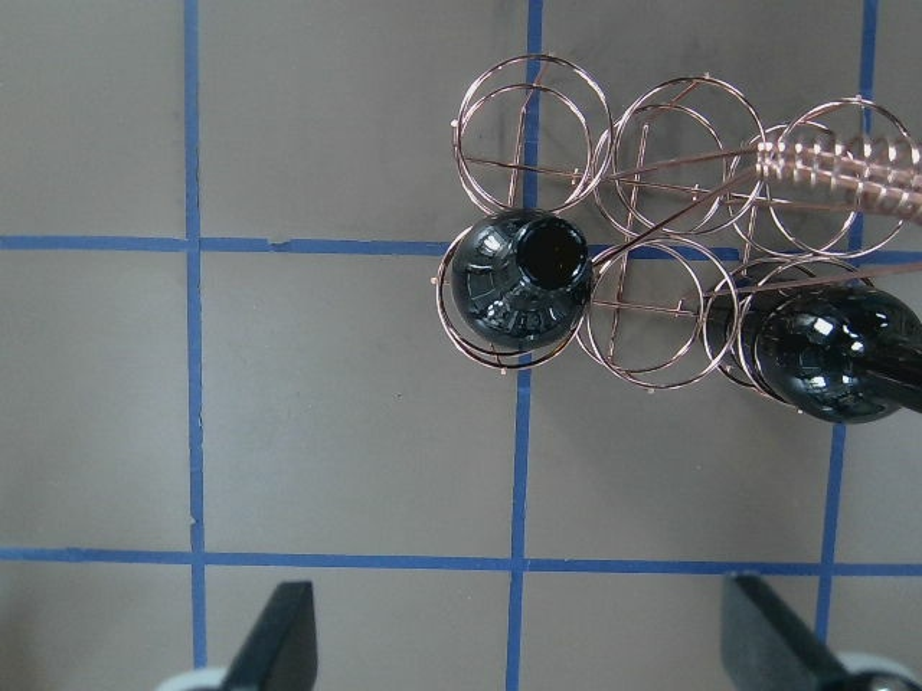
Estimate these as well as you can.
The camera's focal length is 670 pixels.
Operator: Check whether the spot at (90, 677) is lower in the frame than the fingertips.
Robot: yes
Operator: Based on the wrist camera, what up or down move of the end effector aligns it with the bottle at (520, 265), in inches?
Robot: 3.1 inches up
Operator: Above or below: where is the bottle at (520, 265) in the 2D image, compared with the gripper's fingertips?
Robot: above
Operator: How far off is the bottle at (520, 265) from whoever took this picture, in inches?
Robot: around 9.2 inches
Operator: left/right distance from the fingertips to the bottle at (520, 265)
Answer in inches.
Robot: 0.3 inches right
